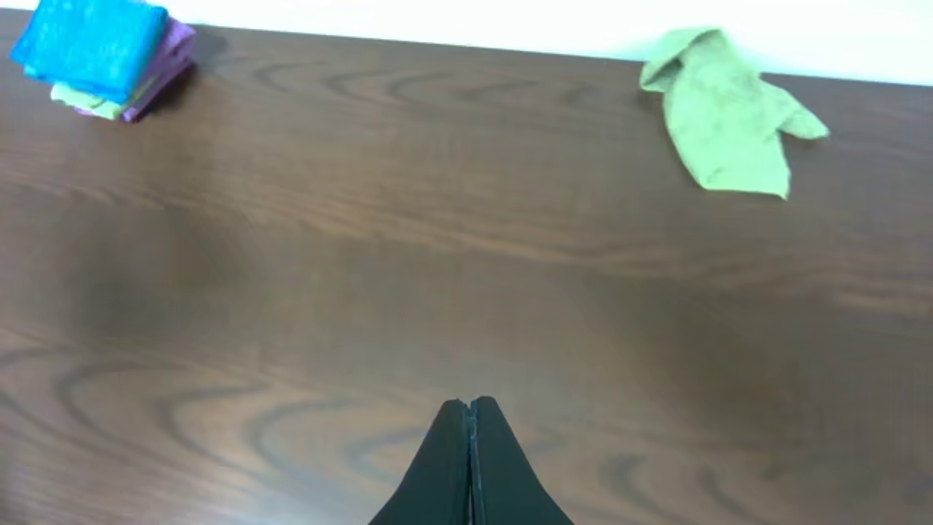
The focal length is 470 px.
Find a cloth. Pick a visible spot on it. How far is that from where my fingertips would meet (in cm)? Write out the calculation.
Where the fingertips would meet: at (461, 434), depth ~ 9.5 cm
Cloth: at (726, 110), depth ~ 57.8 cm
Forward = object depth - fingertip depth = 57.8 - 9.5 = 48.3 cm
Right of the fingertips ~ 32.6 cm
Down from the fingertips ~ -22.0 cm
Distance = sqrt(forward**2 + right**2 + down**2) = sqrt(48.3**2 + 32.6**2 + (-22.0)**2) = 62.3 cm
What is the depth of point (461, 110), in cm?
62.7
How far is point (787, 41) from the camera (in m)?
0.618
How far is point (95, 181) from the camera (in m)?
0.596
